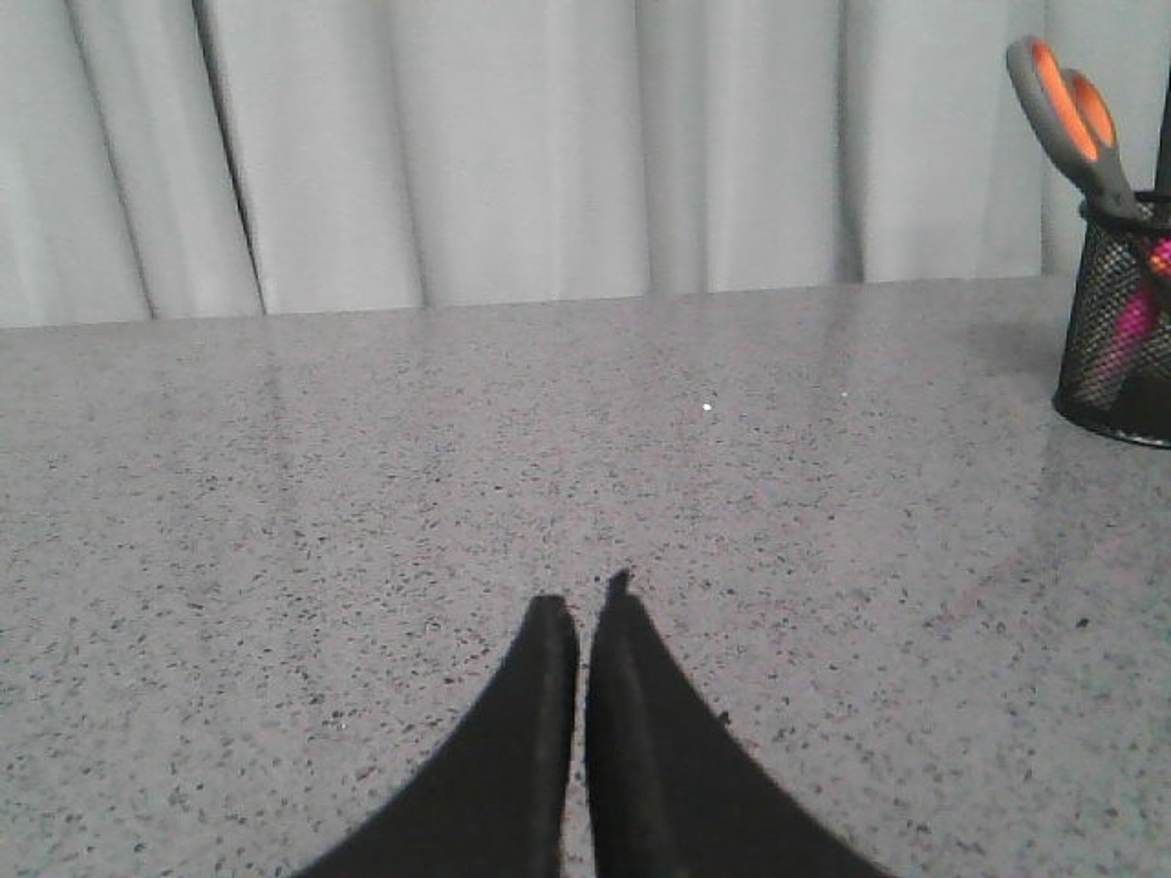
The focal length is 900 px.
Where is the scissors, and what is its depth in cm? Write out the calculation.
Pixel: (1071, 119)
Edge pixels: (1026, 37), (1123, 216)
Span in the image = sqrt((1123 - 1026)**2 + (216 - 37)**2) = 204 px
Real span ~ 9.0 cm
Distance = focal length * real span / span in the image = 900 * 9.0 / 204 = 39.7 cm
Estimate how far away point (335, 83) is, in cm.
55.0
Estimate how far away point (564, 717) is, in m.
0.08
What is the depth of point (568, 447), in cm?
40.9
